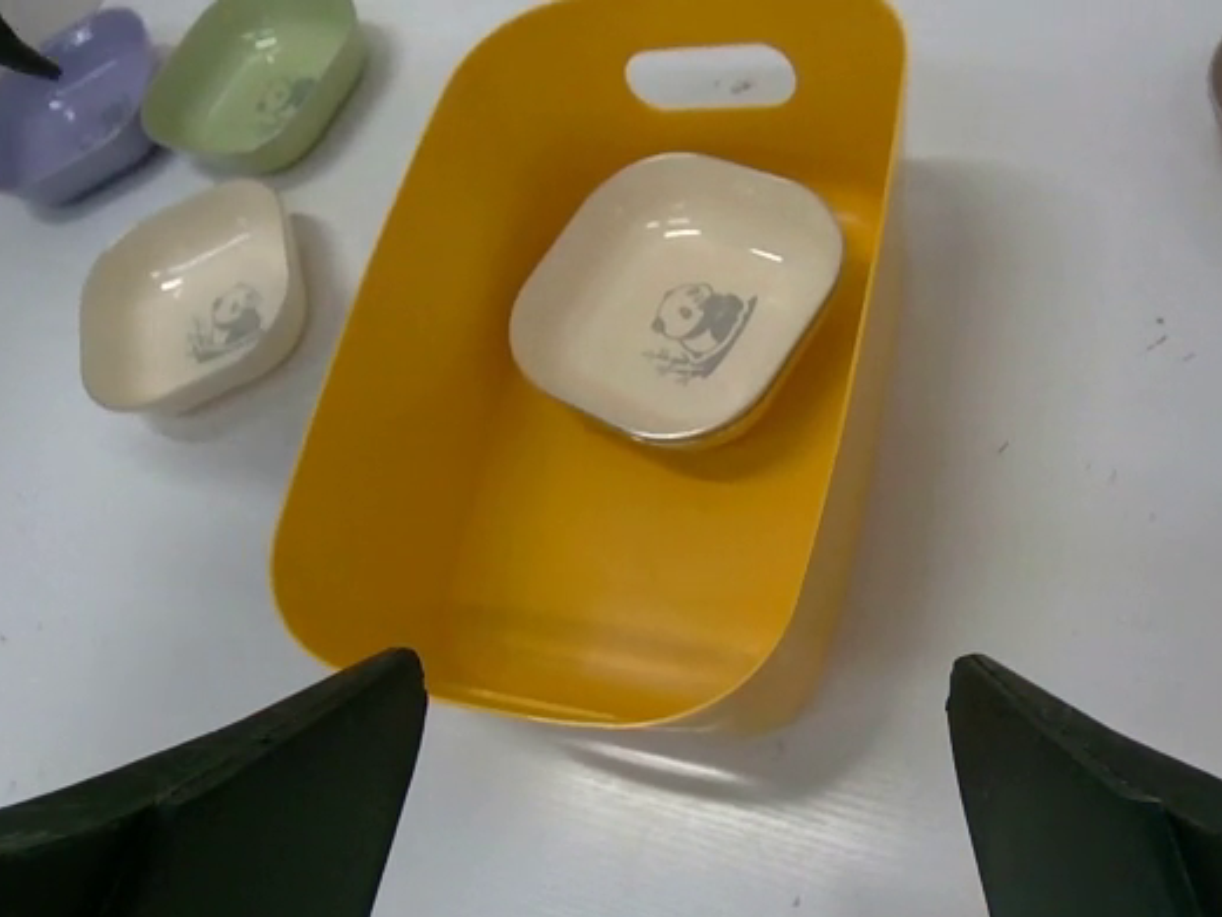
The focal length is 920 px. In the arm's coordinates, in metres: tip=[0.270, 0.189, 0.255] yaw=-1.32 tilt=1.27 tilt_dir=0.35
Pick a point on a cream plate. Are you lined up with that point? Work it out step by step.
Cream plate: pixel (683, 282)
Spot straight below the gripper: (888, 824)
Offset right in the image ≈ -0.080 m
Offset up in the image ≈ 0.257 m
Image right, in the arm's axes = (cos(yaw), sin(yaw)) = (cos(-1.32), sin(-1.32)) = (0.248, -0.969)
Image up, in the arm's axes = (-sin(yaw), cos(yaw)) = (0.969, 0.248)
Move = offset right * image right + offset up * image up = -0.080 * (0.248, -0.969) + 0.257 * (0.969, 0.248) = (0.229, 0.141) m
New position = tip + move = (0.270, 0.189) + (0.229, 0.141) = (0.499, 0.330) m
Length of the move = sqrt(0.229^2 + 0.141^2) = 0.269 m
Lined up (within 0.02 m)? 0.269 >= 0.02, so no
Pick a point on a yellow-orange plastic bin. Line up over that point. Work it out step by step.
Yellow-orange plastic bin: pixel (573, 573)
Spot straight below the gripper: (888, 824)
Offset right in the image ≈ -0.138 m
Offset up in the image ≈ 0.117 m
Image right, in the arm's axes = (cos(yaw), sin(yaw)) = (cos(-1.32), sin(-1.32)) = (0.248, -0.969)
Image up, in the arm's axes = (-sin(yaw), cos(yaw)) = (0.969, 0.248)
Move = offset right * image right + offset up * image up = -0.138 * (0.248, -0.969) + 0.117 * (0.969, 0.248) = (0.079, 0.163) m
New position = tip + move = (0.270, 0.189) + (0.079, 0.163) = (0.349, 0.352) m
Length of the move = sqrt(0.079^2 + 0.163^2) = 0.181 m
Lined up already (within 0.02 m)? 0.181 >= 0.02, so no
